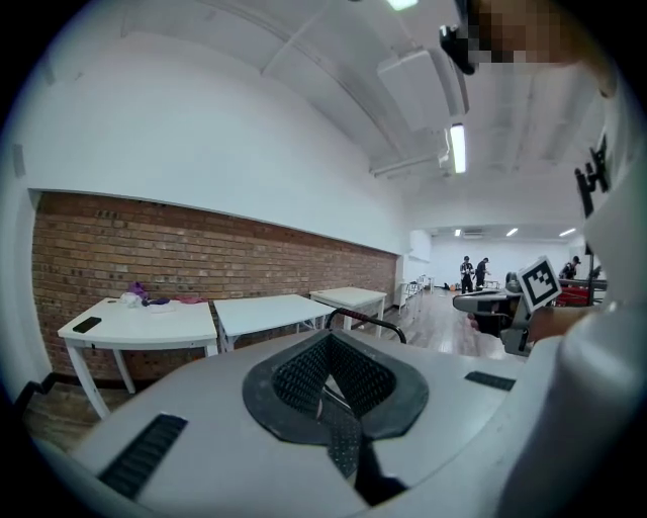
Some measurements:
Query: camera to pixel (329, 196) distance pls
(in metres) Reply in plain English.
Result: As far as I can tell, pixel (329, 196) is 1.69 m from the camera.
Query: Could you check if pixel (247, 143) is closer to the camera than 0.7 m? Return a boolean.
Result: false
Query: Who is nearer to the camera, pixel (320, 166) or pixel (288, 124)? Reply in plain English.
Result: Comparing pixel (320, 166) with pixel (288, 124), the nearer to the camera is pixel (288, 124).
Query: How far off is pixel (312, 196) from whoever took this picture, in metres? Reply in plain English.
Result: Pixel (312, 196) sits 1.52 m from the camera.
Query: Tell me how far into the scene pixel (350, 296) sits, measured from the camera. (in metres) Reply in plain English.
Result: From the viewpoint of this photo, pixel (350, 296) is 1.58 m away.
